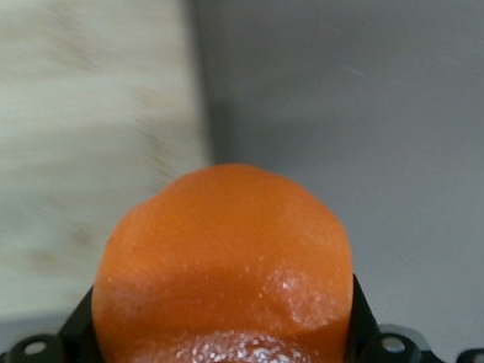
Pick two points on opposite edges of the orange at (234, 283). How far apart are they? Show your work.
Real size ≈ 6.7 cm
Endpoints: (95, 283), (351, 283)
Apparent size = 351 − 95 = 256 px
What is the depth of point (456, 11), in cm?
25.9
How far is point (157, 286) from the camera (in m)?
0.113
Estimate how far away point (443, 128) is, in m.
0.292
